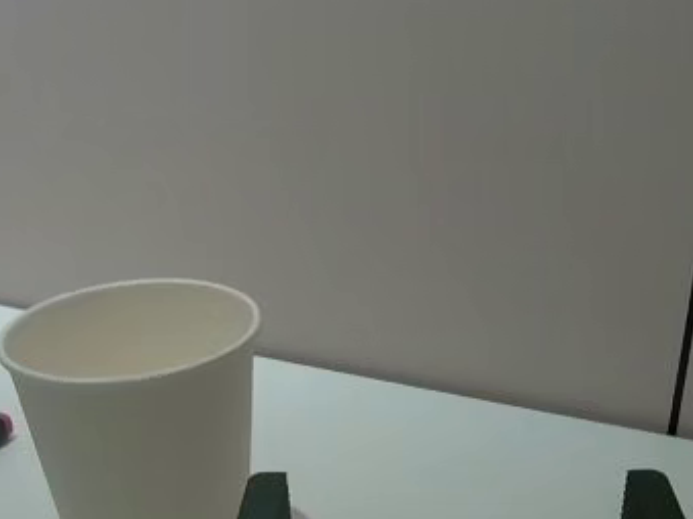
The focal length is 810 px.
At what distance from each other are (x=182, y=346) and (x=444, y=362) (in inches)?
7.48

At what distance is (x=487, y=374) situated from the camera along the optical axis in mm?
461

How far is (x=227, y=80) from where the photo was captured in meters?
0.469

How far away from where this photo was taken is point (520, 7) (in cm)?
38.7

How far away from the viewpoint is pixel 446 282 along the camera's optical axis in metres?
0.453

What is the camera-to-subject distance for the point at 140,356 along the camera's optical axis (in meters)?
0.329

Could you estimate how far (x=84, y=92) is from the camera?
1.694ft

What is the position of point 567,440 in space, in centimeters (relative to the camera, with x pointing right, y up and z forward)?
(11.8, -9.7, 41.8)

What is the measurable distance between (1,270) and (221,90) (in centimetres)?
24.6

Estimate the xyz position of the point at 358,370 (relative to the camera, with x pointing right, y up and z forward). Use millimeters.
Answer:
(8, -70, 499)

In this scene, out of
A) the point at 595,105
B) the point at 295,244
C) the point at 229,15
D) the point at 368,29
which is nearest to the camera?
the point at 595,105

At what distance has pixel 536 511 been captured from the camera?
0.359m

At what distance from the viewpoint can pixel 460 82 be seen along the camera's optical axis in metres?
0.411

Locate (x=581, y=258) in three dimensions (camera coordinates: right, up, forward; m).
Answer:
(0.123, 0.001, 0.414)

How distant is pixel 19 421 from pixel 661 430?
354mm

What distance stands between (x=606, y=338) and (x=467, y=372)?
0.085m

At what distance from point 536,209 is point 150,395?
238 mm

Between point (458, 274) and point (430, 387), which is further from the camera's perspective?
point (430, 387)

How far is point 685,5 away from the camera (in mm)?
355

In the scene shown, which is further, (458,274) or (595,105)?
(458,274)

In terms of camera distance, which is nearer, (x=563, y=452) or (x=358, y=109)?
(x=563, y=452)

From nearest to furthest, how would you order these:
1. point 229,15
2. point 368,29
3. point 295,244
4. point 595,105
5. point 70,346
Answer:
1. point 70,346
2. point 595,105
3. point 368,29
4. point 229,15
5. point 295,244

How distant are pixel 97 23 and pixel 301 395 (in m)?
0.250
